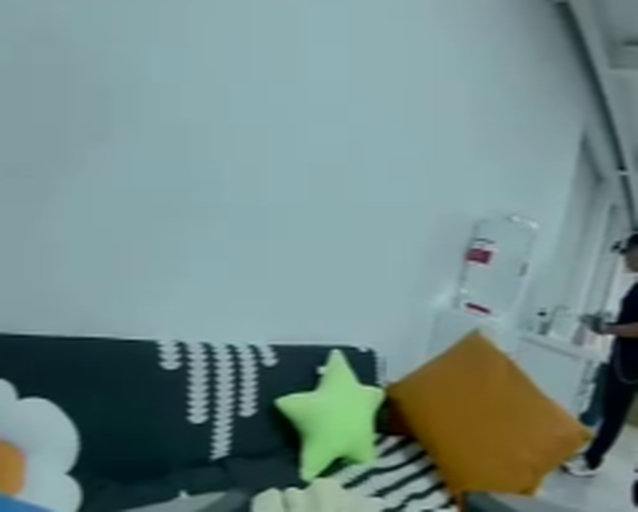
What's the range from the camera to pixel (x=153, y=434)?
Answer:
About 71 cm.
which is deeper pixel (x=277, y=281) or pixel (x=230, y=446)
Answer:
Pixel (x=277, y=281) sits farther back.
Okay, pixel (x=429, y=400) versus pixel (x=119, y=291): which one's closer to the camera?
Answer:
Pixel (x=119, y=291), I think.
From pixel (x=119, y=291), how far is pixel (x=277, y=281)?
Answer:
39 cm or so.
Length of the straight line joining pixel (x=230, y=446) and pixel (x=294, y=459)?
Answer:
Around 17 cm.
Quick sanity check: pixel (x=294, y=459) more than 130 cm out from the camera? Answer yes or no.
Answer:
no
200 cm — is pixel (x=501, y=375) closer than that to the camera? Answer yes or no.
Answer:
yes
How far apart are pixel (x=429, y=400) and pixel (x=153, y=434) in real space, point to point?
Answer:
Somewhere around 76 cm.
